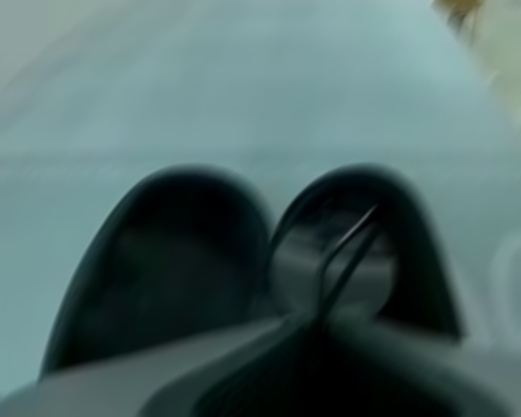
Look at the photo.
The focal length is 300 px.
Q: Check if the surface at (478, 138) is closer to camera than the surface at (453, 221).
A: No.
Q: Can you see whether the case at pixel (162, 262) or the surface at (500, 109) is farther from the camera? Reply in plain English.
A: Of the case at pixel (162, 262) and the surface at (500, 109), the more remote from the camera is the surface at (500, 109).
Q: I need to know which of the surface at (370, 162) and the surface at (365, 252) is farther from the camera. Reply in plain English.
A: Of the surface at (370, 162) and the surface at (365, 252), the camera is farther from the surface at (370, 162).
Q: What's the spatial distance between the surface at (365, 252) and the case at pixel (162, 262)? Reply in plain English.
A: The Euclidean distance from the surface at (365, 252) to the case at pixel (162, 262) measures 0.086 m.
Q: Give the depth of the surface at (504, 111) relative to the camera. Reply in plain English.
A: The range from the camera to the surface at (504, 111) is 0.187 m.
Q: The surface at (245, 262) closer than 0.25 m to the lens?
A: Yes.
